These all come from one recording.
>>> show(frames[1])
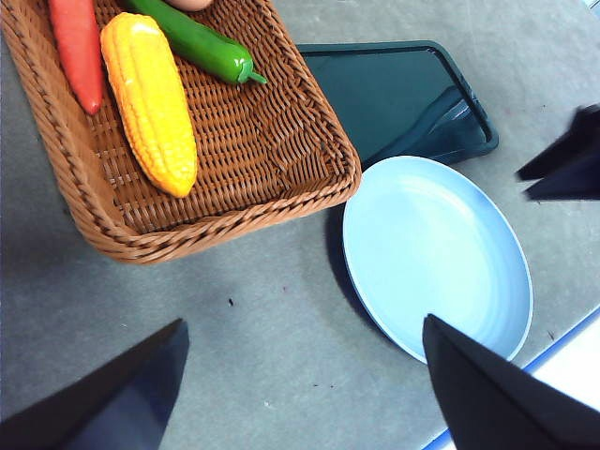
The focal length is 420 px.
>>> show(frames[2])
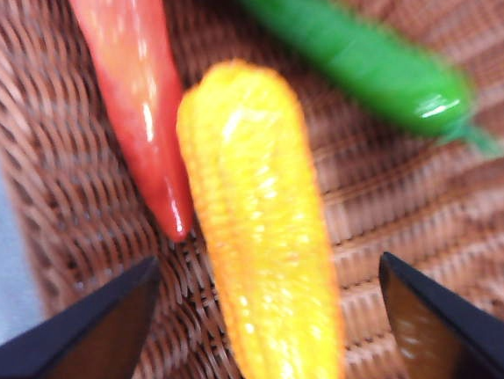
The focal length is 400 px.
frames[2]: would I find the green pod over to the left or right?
Right
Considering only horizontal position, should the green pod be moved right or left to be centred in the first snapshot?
Right
